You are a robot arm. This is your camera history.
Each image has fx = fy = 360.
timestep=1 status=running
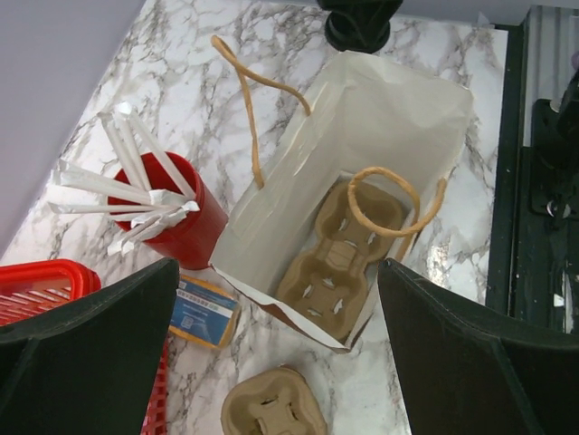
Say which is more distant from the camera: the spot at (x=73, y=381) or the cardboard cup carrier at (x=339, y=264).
the cardboard cup carrier at (x=339, y=264)
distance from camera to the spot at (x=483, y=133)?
55.6 centimeters
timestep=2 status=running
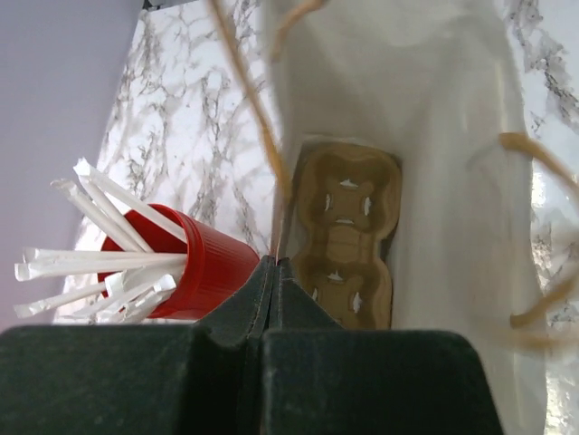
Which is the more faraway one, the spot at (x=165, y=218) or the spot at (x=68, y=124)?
the spot at (x=68, y=124)
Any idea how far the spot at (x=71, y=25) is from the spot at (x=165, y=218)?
44.7 centimeters
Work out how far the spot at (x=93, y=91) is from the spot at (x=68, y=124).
8.0 centimeters
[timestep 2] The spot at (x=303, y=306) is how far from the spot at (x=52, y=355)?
6.5 centimeters
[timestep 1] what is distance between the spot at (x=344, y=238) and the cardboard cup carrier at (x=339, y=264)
6.0 centimeters
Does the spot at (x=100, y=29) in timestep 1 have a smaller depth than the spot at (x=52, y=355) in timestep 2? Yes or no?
no
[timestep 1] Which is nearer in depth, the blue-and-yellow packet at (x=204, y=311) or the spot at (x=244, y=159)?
the blue-and-yellow packet at (x=204, y=311)
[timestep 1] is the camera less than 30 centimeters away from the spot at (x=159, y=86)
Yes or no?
no
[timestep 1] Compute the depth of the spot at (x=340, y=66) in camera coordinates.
30.6 centimeters
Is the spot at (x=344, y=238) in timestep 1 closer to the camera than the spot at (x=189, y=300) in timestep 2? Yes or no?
no
